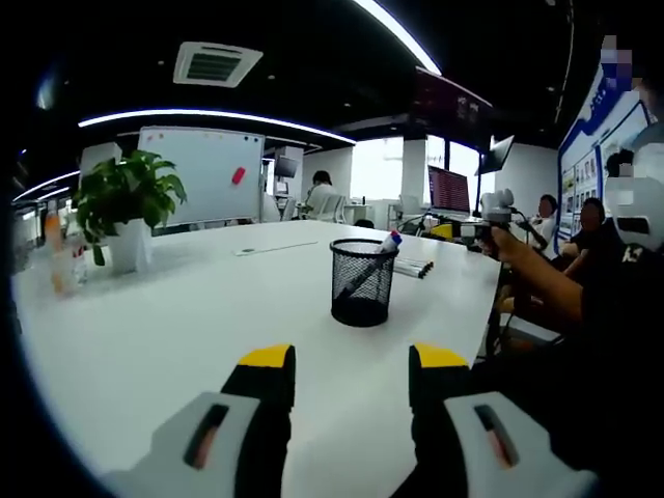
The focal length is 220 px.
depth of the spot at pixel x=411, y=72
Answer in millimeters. Around 2153 mm.
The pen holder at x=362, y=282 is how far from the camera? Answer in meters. Around 0.257 m.
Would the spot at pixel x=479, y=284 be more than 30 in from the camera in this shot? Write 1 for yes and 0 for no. 0
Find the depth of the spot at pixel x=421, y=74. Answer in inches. Around 30.2 in.
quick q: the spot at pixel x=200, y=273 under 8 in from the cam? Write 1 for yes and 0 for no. 0
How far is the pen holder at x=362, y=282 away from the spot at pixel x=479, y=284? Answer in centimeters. Around 32.2 cm.
